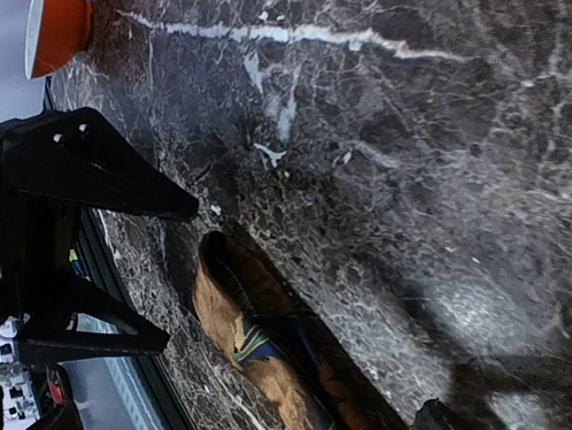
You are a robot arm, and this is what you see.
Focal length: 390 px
How far off is the spot at x=191, y=316 from the spot at x=310, y=271? Use centimetres. Tell me briefly.
Best guess: 10 cm.
How far off is the spot at x=411, y=265 from the spot at x=310, y=106? Use centimetres. Tell me briefly.
Best guess: 6 cm.
How far off is the spot at x=270, y=131 from the spot at x=363, y=230? Use centimetres. Tell me briefly.
Best guess: 6 cm.
Is the spot at x=103, y=71 further back in the scene than the spot at x=310, y=271? Yes or no?
yes
camera to the spot at x=270, y=131 distance pls
Use centimetres. Answer in a sentence.
That's 15 cm.
what is distance of the spot at x=411, y=265 to the camera
Use centimetres. Tell me briefly.
11 cm, roughly.
When you look at this photo, can you tell me which of the two, the spot at x=310, y=106 or the spot at x=191, y=316, is positioned farther away from the camera that took it? Answer in a sentence.
The farther one is the spot at x=191, y=316.
Could you estimate how far the spot at x=363, y=230 is from the camera? Use centimetres. Tell me briefly.
12 cm.
